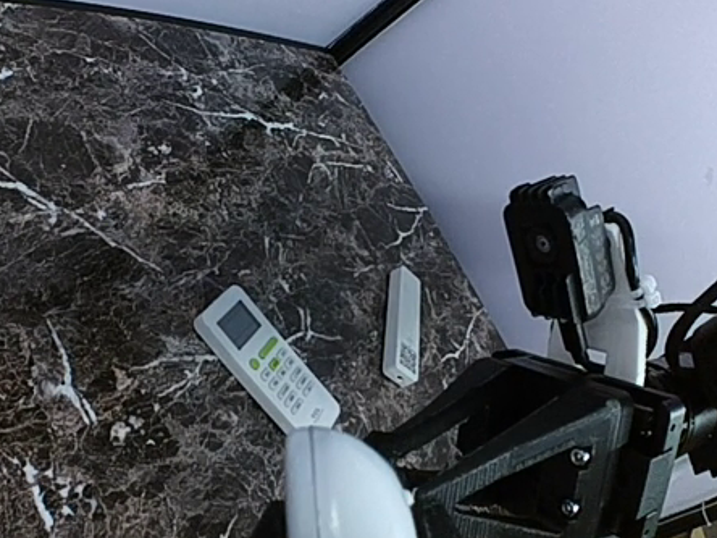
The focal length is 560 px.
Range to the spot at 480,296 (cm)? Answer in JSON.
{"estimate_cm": 89.7}
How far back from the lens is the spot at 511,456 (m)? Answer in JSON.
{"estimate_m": 0.173}
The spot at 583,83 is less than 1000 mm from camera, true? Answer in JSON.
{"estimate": true}
